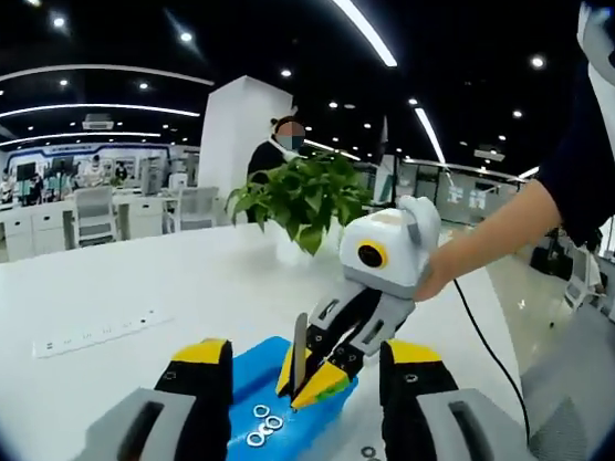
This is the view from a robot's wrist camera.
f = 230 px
Query: Does the potted plant seen at column 306, row 198 or the surface at column 426, row 105 sit farther from the camera?
Result: Probably the surface at column 426, row 105.
Query: What's nearer the camera in this picture, the surface at column 227, row 188 or the surface at column 426, row 169?
Result: The surface at column 227, row 188 is in front.
Query: Which of the surface at column 211, row 179 and the surface at column 166, row 220 is the camera farther from?
Result: The farther one is the surface at column 211, row 179.
Query: depth of the surface at column 399, row 301
Answer in m. A rough figure will do.
Result: I'd estimate 0.2 metres.
Query: depth from camera for the surface at column 188, row 53
Answer in m. A rough figure will do.
Result: About 2.3 metres.
Query: Now find how far the potted plant seen at column 306, row 198 is from the surface at column 426, row 105. Answer in m. A rough figure will do.
Result: I'd say 4.3 metres.
